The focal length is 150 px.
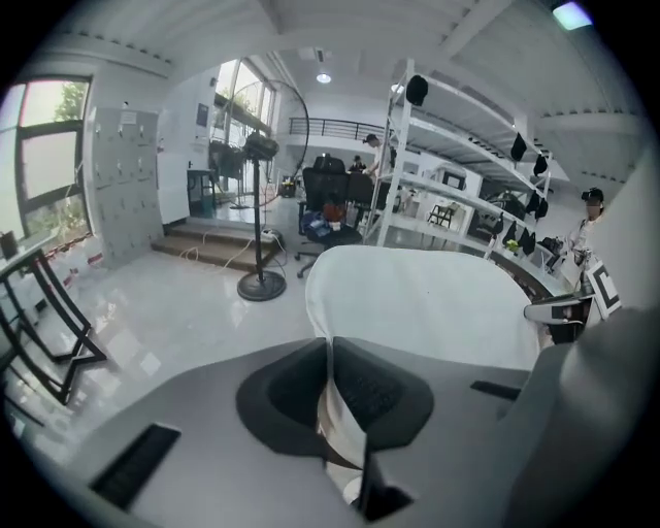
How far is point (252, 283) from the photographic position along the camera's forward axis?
54.21 inches

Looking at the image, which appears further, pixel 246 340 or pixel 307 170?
pixel 307 170

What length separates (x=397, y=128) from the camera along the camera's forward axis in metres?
1.107

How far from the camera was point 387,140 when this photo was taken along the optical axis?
1.502m

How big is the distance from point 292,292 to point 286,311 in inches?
9.64

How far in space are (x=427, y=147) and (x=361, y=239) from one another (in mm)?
1402

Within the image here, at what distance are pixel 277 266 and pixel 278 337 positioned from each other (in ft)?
3.055

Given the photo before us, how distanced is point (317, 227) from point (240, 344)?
1.117 meters

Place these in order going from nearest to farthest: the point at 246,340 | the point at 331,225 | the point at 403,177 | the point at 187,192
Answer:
the point at 246,340 < the point at 403,177 < the point at 331,225 < the point at 187,192

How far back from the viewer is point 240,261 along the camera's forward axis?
1.556 metres

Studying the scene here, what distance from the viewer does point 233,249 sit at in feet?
5.777

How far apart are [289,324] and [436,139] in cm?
207.3

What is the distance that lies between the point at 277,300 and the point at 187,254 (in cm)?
145.1

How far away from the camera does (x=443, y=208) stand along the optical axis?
9.719 feet

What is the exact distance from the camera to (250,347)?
34.17 inches

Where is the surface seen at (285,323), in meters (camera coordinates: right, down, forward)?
(-0.305, 0.478, 1.080)

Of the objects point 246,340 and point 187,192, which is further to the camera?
point 187,192

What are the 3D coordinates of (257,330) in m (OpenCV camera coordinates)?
(-0.486, 0.508, 0.989)

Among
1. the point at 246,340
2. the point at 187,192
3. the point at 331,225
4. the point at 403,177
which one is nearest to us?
the point at 246,340

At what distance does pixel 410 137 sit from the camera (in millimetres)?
1280

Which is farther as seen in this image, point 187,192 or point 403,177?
point 187,192

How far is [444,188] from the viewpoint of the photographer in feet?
3.639

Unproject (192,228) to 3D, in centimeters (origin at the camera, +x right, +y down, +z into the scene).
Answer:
(-215.2, -47.6, 204.0)
